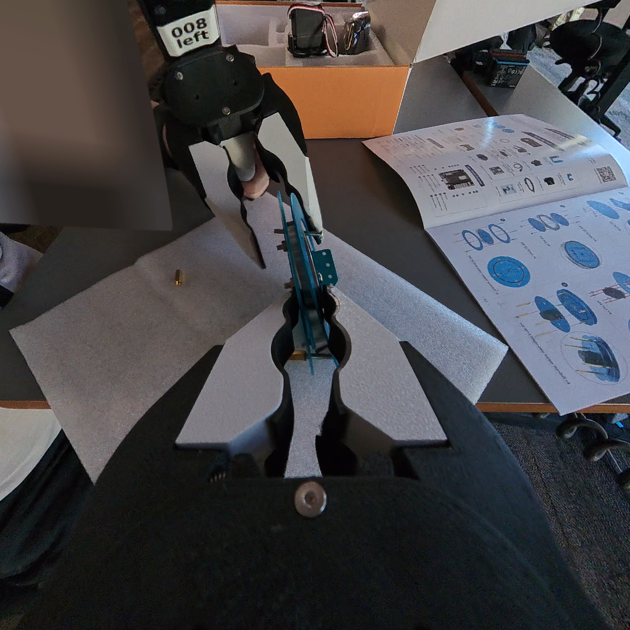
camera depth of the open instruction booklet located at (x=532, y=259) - 273 mm
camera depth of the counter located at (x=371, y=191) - 339 mm
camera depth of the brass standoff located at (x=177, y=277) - 250 mm
